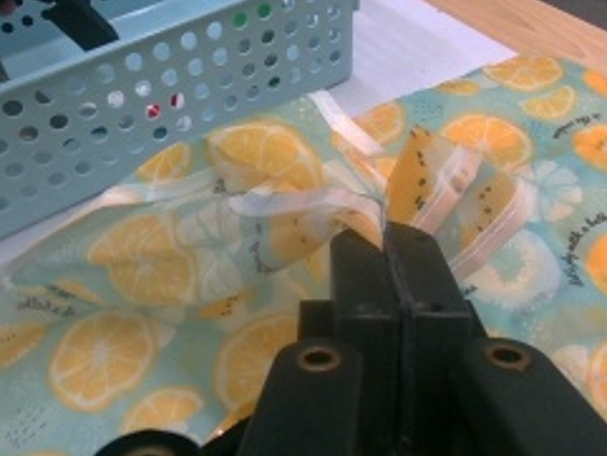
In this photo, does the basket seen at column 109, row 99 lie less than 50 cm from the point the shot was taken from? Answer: yes
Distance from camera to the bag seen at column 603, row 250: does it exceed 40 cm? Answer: no
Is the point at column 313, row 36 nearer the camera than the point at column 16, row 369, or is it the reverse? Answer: Going with the point at column 16, row 369.
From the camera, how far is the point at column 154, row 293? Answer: The depth is 24.3 cm.
